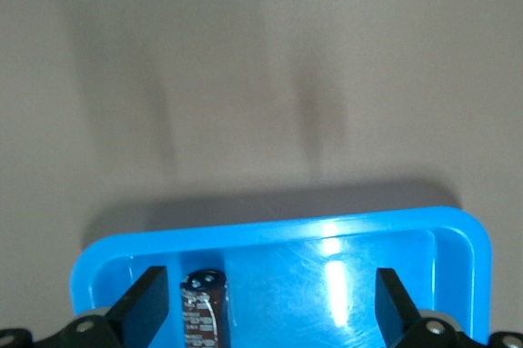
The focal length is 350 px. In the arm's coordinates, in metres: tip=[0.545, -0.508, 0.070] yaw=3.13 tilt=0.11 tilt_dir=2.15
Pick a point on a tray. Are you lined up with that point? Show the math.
Tray: pixel (301, 233)
Where the gripper would land: (271, 243)
Gap right in the picture ≈ 0.018 m
Gap up in the picture ≈ 0.006 m
Picture right, in the arm's axes = (cos(yaw), sin(yaw)) = (cos(3.13), sin(3.13)) = (-1.000, 0.012)
Picture up, in the arm's axes = (-sin(yaw), cos(yaw)) = (-0.012, -1.000)
Move = gap right × picture right + gap up × picture up = 0.018 × (-1.000, 0.012) + 0.006 × (-0.012, -1.000) = (-0.018, -0.006) m
Goal = tip + move = (0.545, -0.508) + (-0.018, -0.006) = (0.527, -0.514) m
Distance to move = √((-0.018)² + (-0.006)²) = 0.019 m
Lined up (within 0.02 m)? 0.019 < 0.02, so yes
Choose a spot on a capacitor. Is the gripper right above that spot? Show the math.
Capacitor: pixel (204, 318)
Where the gripper would land: (271, 243)
Gap right in the picture ≈ -0.043 m
Gap up in the picture ≈ -0.050 m
Picture right, in the arm's axes = (cos(yaw), sin(yaw)) = (cos(3.13), sin(3.13)) = (-1.000, 0.012)
Picture up, in the arm's axes = (-sin(yaw), cos(yaw)) = (-0.012, -1.000)
Move = gap right × picture right + gap up × picture up = -0.043 × (-1.000, 0.012) + (-0.050) × (-0.012, -1.000) = (0.044, 0.049) m
Goal = tip + move = (0.545, -0.508) + (0.044, 0.049) = (0.589, -0.459) m
Distance to move = √(0.044² + 0.049²) = 0.066 m
Lined up (within 0.02 m)? 0.066 ≥ 0.02, so no
